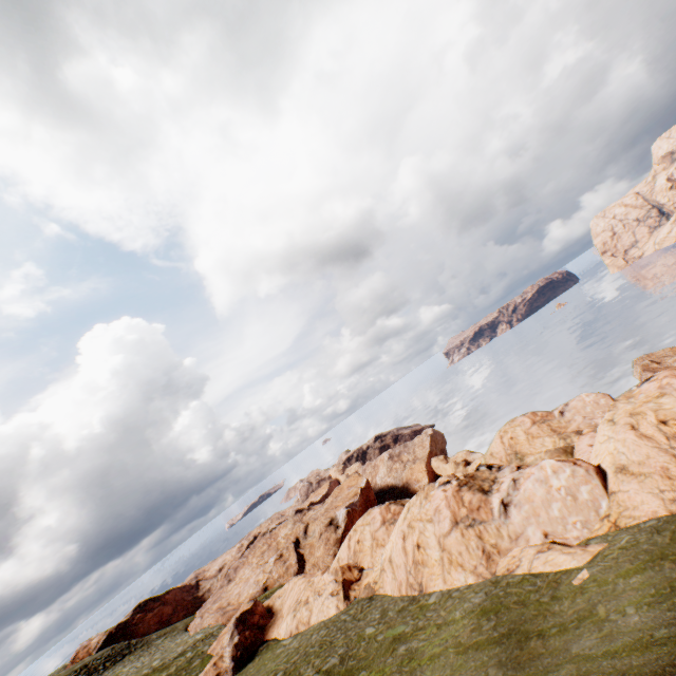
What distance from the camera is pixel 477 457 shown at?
66.6m

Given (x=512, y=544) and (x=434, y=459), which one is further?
(x=434, y=459)

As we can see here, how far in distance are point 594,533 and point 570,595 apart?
7.00 metres

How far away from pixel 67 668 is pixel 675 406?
94.7 metres

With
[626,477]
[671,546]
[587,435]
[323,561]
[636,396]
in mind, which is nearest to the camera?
[671,546]

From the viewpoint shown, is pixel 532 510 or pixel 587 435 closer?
pixel 532 510

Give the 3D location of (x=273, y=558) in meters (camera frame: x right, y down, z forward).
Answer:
(-10.98, 37.22, 57.12)

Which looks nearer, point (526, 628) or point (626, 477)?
point (526, 628)

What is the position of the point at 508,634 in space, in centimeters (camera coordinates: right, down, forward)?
(717, 1245, 1420)

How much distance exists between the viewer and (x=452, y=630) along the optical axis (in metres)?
17.2

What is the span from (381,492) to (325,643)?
59.9 metres

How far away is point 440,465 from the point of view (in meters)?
69.2

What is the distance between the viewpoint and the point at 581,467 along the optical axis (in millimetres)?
22562

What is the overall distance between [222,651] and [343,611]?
1406 cm

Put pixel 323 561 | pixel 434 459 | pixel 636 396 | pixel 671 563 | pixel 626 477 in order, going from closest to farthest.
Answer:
pixel 671 563
pixel 626 477
pixel 636 396
pixel 323 561
pixel 434 459

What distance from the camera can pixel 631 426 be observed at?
2180 centimetres

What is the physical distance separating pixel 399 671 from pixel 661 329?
87177mm

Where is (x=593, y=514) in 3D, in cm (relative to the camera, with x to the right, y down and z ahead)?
(1585, 1099, 2100)

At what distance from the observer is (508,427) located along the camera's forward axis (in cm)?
4988

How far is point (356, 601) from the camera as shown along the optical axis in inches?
1139

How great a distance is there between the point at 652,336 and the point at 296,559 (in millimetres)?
82775

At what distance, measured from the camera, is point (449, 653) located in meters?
15.2

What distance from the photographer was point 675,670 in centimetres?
746
